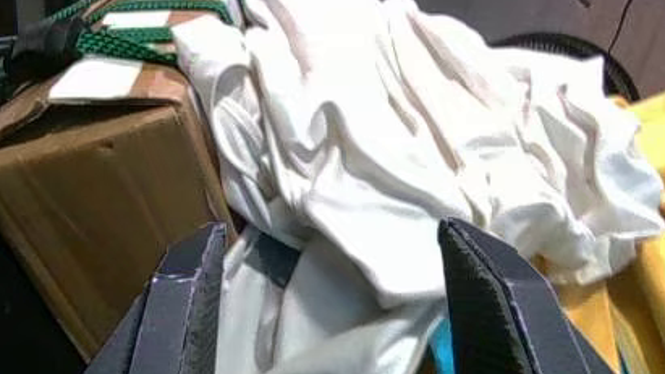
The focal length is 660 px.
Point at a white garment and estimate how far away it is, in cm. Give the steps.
Pixel: (369, 122)
Edge pixels: (237, 210), (652, 170)
Size in pixels = √((652 − 237)² + (210 − 170)²) = 417 px
Real size ≈ 16.7 cm
Distance from the camera = focal length × real size ÷ size in pixels = 660 × 16.7 ÷ 417 = 26.4 cm
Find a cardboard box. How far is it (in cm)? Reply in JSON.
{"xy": [93, 170], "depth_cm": 28.0}
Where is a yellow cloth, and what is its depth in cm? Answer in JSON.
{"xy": [654, 313], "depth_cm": 24.4}
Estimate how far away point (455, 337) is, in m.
0.100
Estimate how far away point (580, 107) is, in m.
0.277
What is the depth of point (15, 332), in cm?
30.7
